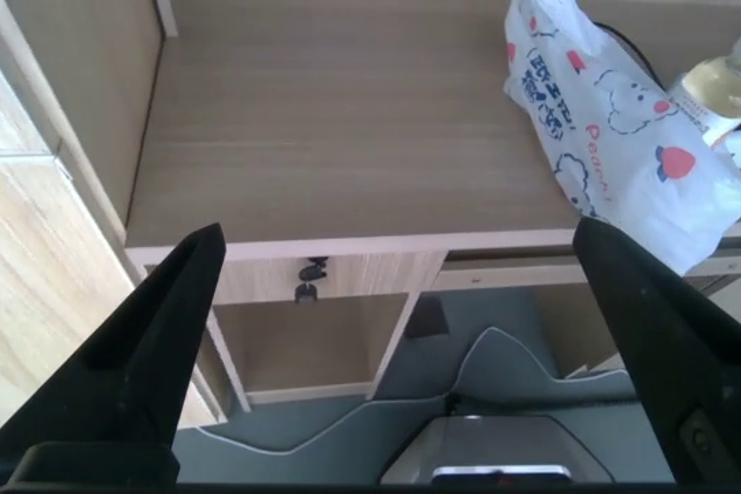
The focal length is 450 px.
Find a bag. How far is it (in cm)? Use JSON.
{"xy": [644, 179], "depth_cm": 38.1}
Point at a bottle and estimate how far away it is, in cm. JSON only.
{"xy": [719, 93], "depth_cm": 39.9}
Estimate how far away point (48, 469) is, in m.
0.062
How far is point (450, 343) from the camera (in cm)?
114.8
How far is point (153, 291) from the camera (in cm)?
9.8
